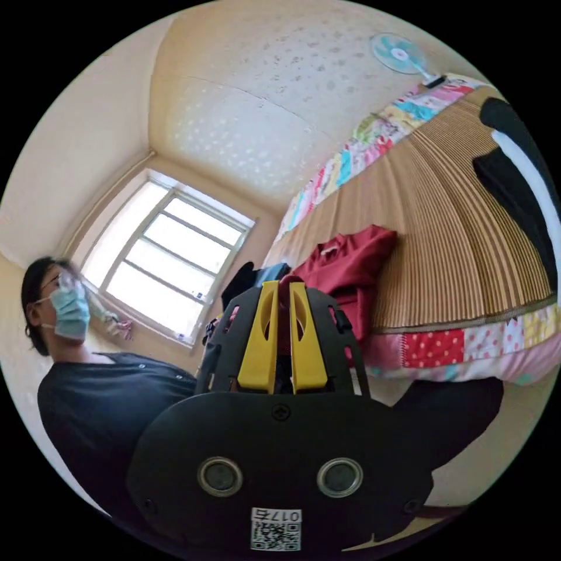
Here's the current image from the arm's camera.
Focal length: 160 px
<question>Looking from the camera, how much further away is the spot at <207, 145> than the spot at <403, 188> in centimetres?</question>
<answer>about 99.9 cm</answer>
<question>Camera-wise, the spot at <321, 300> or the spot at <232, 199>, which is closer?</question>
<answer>the spot at <321, 300></answer>
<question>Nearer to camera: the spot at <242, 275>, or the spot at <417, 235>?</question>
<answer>the spot at <417, 235></answer>
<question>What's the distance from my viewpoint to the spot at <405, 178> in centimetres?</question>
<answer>about 35.1 cm</answer>
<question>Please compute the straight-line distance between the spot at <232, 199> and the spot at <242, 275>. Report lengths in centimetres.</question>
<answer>about 138.1 cm</answer>
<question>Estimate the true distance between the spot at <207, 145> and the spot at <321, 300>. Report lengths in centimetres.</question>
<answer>about 219.8 cm</answer>
